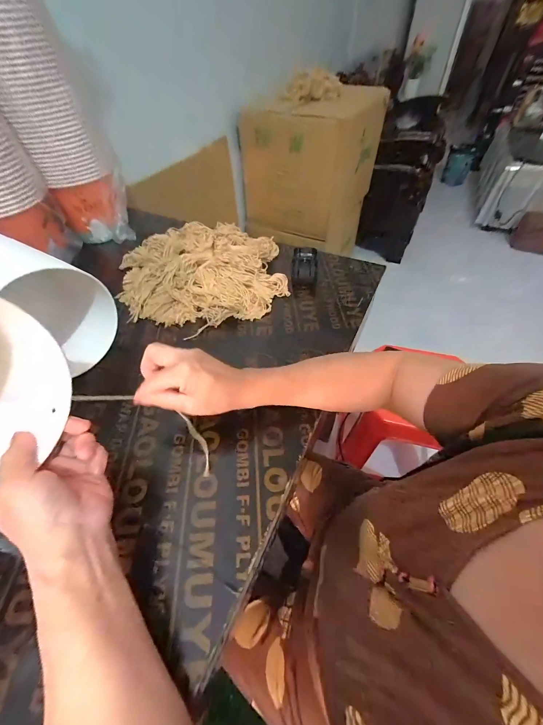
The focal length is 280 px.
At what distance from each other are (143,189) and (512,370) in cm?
151.8

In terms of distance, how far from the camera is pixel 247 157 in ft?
4.006

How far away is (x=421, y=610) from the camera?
18.8 cm

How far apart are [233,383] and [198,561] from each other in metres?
0.183

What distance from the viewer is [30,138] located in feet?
1.576

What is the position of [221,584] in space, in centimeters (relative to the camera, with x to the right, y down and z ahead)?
(-4.9, 21.4, 26.9)

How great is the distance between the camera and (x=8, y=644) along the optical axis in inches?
9.79

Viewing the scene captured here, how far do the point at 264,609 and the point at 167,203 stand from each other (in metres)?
1.563

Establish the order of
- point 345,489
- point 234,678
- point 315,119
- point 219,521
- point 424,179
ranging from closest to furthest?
point 219,521
point 234,678
point 345,489
point 315,119
point 424,179

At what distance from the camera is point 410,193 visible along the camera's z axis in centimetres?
231.8

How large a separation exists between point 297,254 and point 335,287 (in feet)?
0.390

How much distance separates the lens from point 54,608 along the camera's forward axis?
196 mm

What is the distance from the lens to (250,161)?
1254 millimetres

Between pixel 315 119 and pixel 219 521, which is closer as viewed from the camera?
pixel 219 521

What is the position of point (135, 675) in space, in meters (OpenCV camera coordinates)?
(-0.095, 0.220, 0.197)

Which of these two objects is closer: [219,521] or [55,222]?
[219,521]

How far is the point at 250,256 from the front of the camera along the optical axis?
22.19 inches

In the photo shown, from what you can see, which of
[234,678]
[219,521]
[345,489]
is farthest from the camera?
[345,489]

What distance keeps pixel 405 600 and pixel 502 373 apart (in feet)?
0.721

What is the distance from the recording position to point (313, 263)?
0.599 m

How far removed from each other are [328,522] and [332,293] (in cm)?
39.3

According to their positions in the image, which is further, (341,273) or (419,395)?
(341,273)

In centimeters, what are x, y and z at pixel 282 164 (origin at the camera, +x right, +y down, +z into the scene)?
(5.4, -93.0, 131.4)
